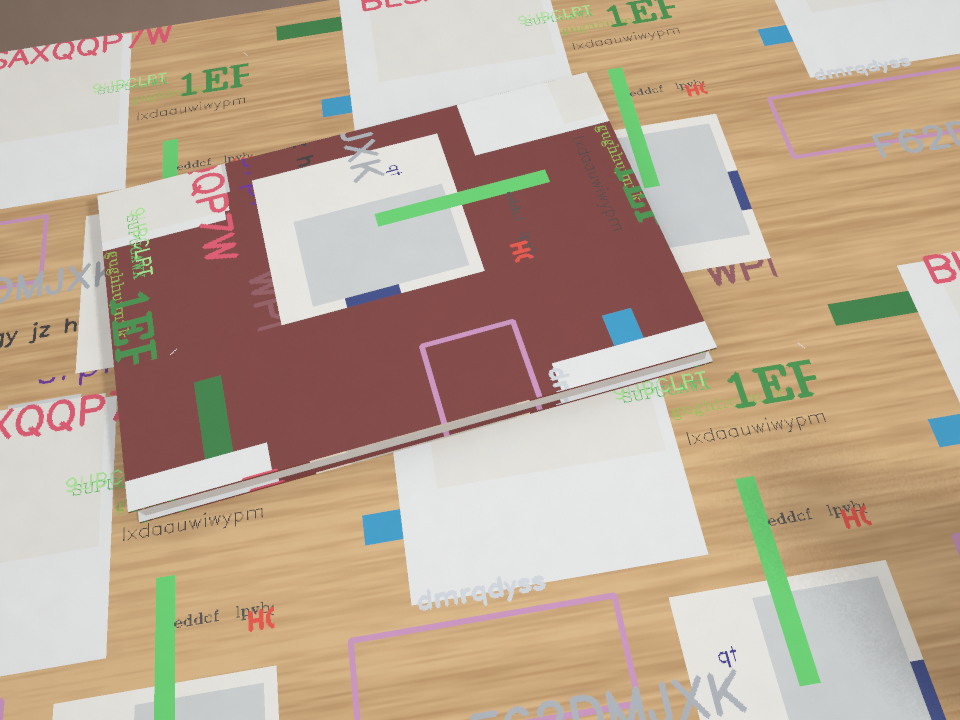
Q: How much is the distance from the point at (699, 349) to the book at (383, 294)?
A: about 99 millimeters
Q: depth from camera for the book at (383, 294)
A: about 301 millimeters
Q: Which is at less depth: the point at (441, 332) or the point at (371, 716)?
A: the point at (371, 716)
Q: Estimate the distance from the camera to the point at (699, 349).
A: about 284 millimeters
